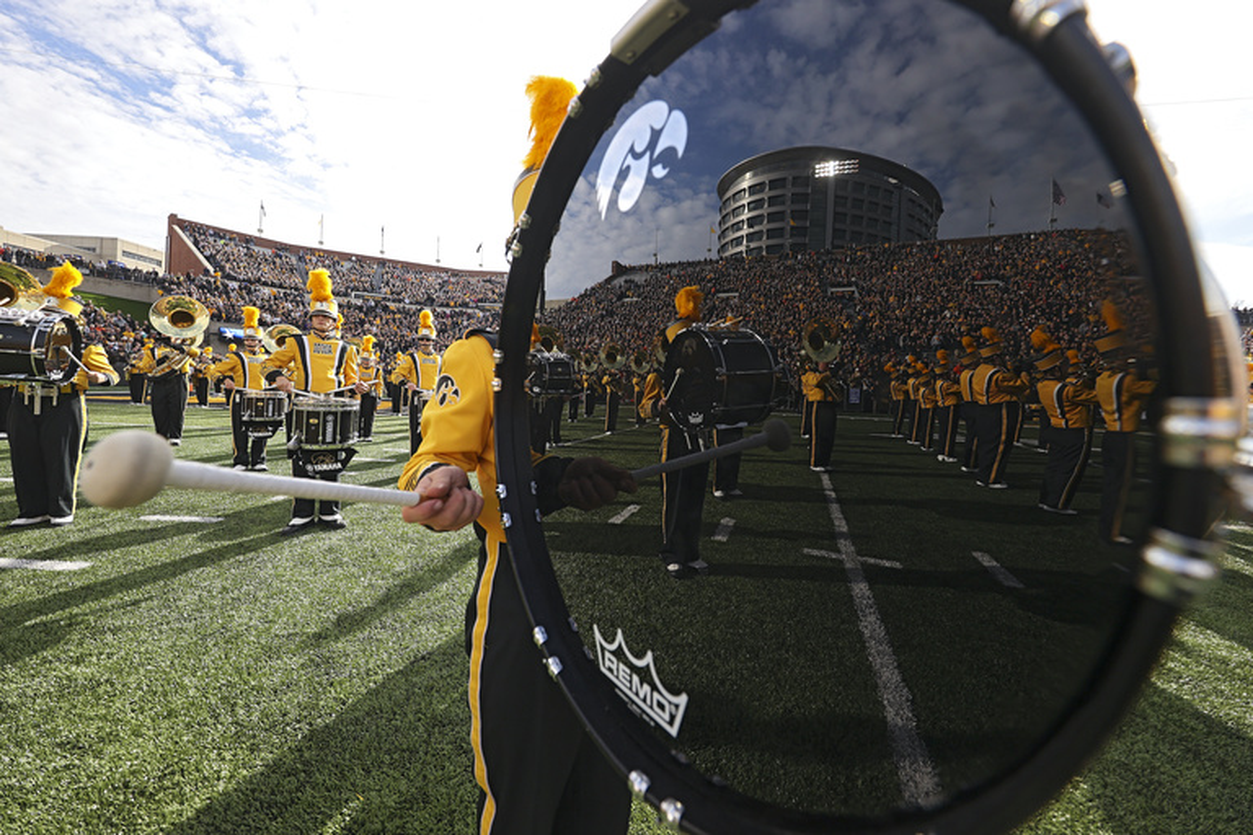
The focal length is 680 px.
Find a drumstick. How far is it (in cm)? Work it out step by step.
Pixel: (159, 468)
Opposite edges: (84, 465), (420, 498)
Apparent size = √((420 - 84)² + (498 - 465)²) = 338 px
Real size ≈ 28.1 cm
Depth = focal length × real size / apparent size = 680 × 28.1 / 338 = 56.5 cm
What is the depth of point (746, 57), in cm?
71.3
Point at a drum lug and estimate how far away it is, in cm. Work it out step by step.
Pixel: (1178, 566)
Opposite edges: (1137, 579), (1221, 552)
Apparent size = √((1221 - 1137)² + (579 - 552)²) = 88 px
Real size ≈ 5.4 cm
Depth = focal length × real size / apparent size = 680 × 5.4 / 88 = 41.7 cm
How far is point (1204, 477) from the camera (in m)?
0.412
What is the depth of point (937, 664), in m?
0.608
